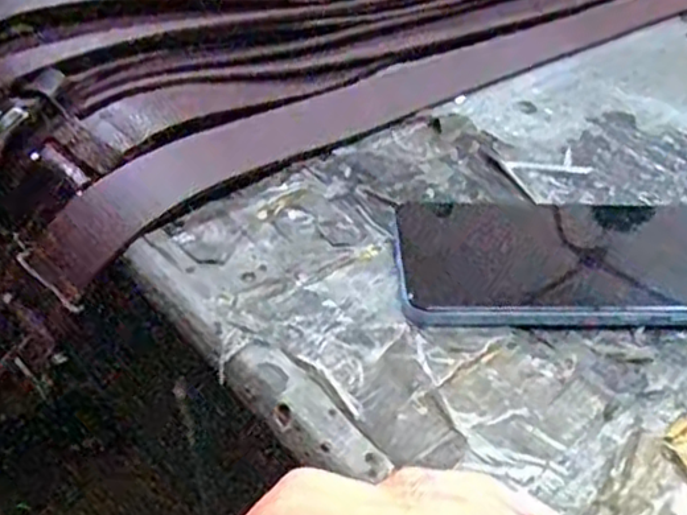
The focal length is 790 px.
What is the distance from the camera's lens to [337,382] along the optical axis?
28.4 cm

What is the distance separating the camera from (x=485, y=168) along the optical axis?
39.8cm

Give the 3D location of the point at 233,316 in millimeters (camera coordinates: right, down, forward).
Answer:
(-43, 23, 306)

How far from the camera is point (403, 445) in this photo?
0.27 metres

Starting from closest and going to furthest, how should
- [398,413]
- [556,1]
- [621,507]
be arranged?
[621,507] < [398,413] < [556,1]

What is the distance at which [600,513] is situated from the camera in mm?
245

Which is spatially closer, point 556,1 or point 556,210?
point 556,210

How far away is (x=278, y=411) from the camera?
0.28 metres

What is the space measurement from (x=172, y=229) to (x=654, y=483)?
217 mm

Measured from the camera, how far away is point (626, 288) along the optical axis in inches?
12.98

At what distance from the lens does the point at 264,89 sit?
433 mm

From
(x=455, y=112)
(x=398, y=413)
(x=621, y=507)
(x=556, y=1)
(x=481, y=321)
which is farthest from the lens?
(x=556, y=1)

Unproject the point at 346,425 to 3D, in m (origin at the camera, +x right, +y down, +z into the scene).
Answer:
(0.001, 0.058, 0.271)

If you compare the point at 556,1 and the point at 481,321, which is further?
the point at 556,1

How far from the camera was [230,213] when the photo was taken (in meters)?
0.36

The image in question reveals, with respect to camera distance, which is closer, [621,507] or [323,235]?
[621,507]

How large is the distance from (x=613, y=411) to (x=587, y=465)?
0.093ft

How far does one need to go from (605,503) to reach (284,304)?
0.14 meters

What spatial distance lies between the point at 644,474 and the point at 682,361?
0.220 ft

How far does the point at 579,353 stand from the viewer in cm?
30.4

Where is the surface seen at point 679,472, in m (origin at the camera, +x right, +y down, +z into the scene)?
(0.111, 0.071, 0.257)

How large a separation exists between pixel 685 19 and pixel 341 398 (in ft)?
1.38

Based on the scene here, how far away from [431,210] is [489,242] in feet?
0.10
